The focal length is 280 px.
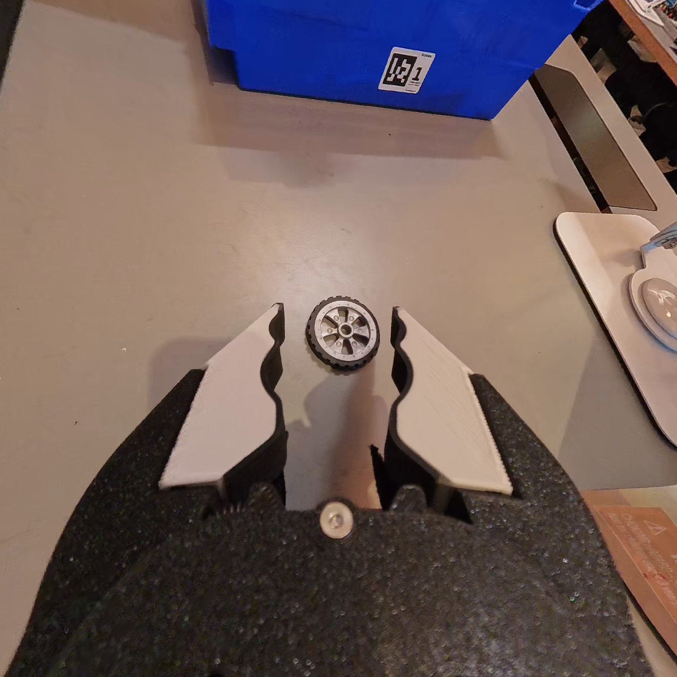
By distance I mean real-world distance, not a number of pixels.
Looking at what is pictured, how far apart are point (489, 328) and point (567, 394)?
7.4 cm

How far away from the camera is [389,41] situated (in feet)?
0.69

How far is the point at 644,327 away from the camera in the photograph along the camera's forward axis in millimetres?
252

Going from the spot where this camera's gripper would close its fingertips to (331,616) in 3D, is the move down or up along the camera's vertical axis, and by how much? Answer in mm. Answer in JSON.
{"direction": "down", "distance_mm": 55}

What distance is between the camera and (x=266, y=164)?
20.4 centimetres

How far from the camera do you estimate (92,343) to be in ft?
0.45

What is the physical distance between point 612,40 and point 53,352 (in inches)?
96.69

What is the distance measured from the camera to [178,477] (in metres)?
0.06

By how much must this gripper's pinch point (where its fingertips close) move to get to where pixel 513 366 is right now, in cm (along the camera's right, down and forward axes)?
(12.4, 3.5, 5.0)

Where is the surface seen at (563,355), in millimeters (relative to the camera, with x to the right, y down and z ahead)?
(174, 13, 219)

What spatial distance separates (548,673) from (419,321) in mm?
169

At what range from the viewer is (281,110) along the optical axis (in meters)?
0.23

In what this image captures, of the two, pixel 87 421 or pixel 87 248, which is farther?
pixel 87 248

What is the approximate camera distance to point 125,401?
5.20 inches

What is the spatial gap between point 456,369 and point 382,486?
90 millimetres

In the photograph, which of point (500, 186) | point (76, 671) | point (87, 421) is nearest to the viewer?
point (76, 671)

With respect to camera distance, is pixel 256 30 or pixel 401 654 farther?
pixel 256 30

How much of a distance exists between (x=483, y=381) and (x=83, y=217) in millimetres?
212

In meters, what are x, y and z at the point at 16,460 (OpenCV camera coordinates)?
(-0.130, 0.049, 0.115)

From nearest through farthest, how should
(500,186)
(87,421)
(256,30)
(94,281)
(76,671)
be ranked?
(76,671), (87,421), (94,281), (256,30), (500,186)

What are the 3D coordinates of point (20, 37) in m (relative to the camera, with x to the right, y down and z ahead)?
(-0.204, -0.193, 0.182)

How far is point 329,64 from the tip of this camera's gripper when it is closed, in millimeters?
206

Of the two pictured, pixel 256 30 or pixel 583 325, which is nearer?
pixel 256 30

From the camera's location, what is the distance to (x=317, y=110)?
23.8 centimetres

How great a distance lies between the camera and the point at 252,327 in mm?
114

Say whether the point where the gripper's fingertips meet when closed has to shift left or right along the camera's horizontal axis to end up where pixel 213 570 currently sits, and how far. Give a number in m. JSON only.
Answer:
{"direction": "left", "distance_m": 0.020}

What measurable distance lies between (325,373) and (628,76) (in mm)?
2209
